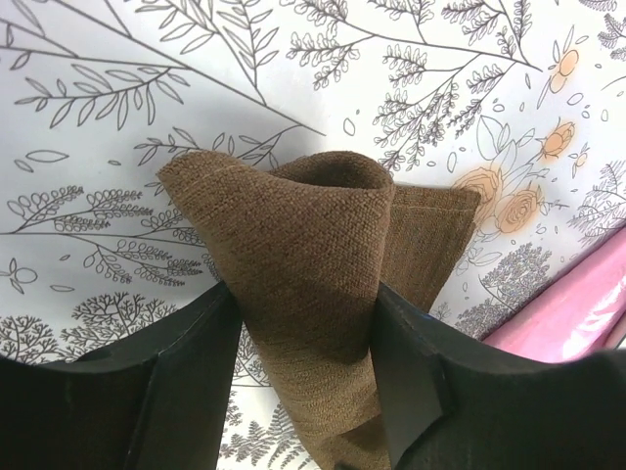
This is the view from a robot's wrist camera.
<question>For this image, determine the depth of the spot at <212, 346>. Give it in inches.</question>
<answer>The spot at <212, 346> sits about 4 inches away.</answer>
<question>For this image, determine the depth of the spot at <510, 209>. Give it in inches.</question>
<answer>The spot at <510, 209> sits about 8 inches away.</answer>
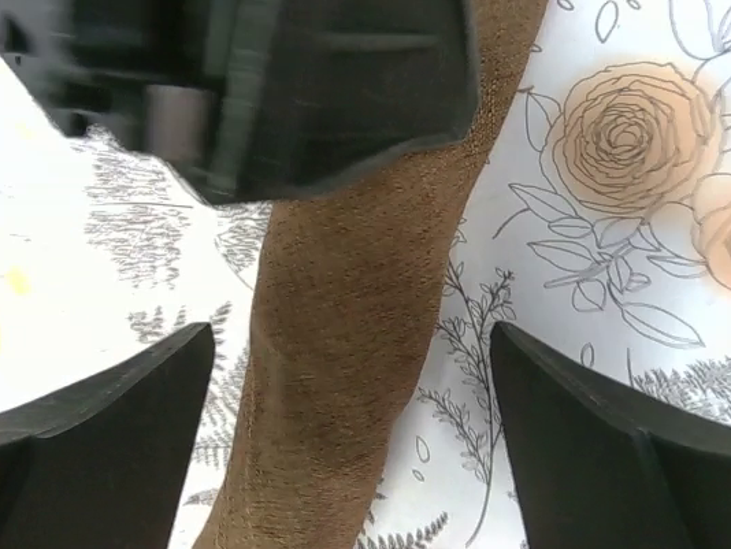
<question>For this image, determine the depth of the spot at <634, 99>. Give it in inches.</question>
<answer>The spot at <634, 99> sits about 5 inches away.</answer>
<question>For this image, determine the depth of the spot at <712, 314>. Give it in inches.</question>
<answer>The spot at <712, 314> sits about 5 inches away.</answer>
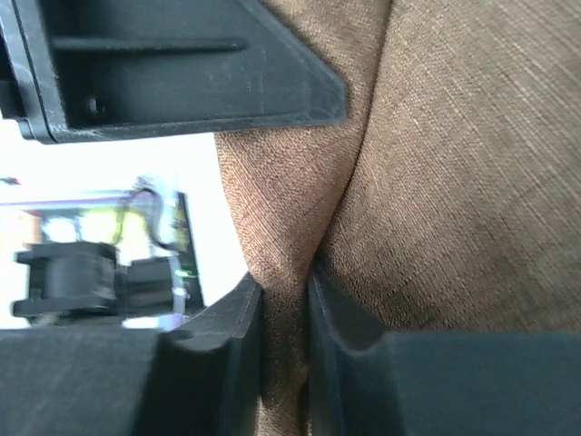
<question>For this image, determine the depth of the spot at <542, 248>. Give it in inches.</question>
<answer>The spot at <542, 248> sits about 3 inches away.</answer>
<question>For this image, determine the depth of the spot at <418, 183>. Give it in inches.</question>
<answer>The spot at <418, 183> sits about 4 inches away.</answer>
